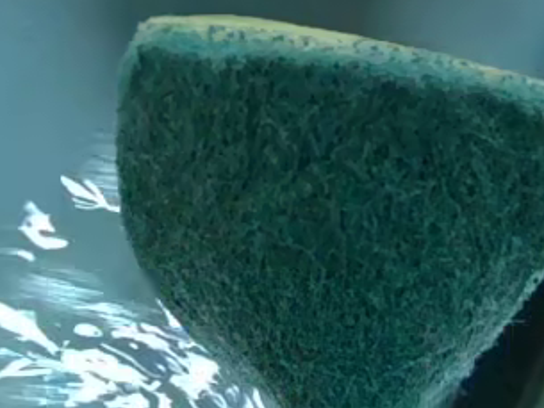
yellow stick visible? No.
Let me know the depth of the surface at (x=361, y=301). Answer in meters. Roughly is fine. 0.07
Find a green sponge. Give the pixel, then the depth in meters. Write NOT_FOUND for anything that's not in the picture. (x=355, y=248), 0.07 m
